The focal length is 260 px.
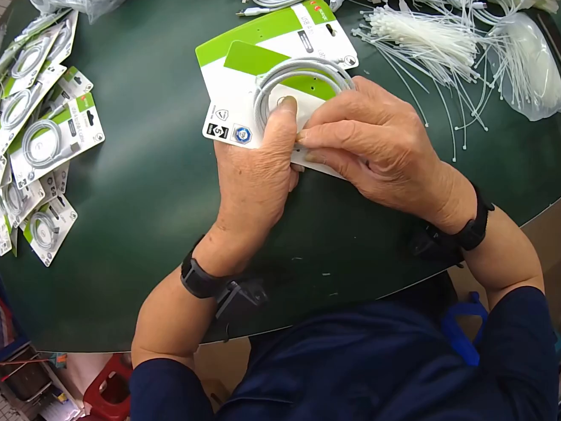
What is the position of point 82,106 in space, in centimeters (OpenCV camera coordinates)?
(-31.0, -16.9, 30.8)

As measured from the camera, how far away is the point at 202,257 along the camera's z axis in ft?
0.78

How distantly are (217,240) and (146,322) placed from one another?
0.16 metres

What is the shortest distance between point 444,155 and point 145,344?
1.464 ft

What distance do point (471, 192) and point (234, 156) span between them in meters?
0.23

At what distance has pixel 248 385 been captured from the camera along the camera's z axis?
9.71 inches

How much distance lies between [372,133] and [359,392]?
0.21 meters

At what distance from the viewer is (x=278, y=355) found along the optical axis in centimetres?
27.6

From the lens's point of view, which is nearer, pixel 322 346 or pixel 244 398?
pixel 244 398

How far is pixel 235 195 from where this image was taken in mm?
213

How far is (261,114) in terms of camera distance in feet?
0.68

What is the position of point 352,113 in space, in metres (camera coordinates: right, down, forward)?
(0.053, -0.070, 0.179)

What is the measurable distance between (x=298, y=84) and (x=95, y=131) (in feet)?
1.04

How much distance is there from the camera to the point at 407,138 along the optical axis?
0.534 feet

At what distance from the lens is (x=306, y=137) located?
20.2cm

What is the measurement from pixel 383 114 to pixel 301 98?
0.08m

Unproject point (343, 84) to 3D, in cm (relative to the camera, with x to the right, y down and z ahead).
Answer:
(5.3, -10.1, 19.1)

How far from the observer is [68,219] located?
0.36m

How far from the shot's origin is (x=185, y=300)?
0.26 metres
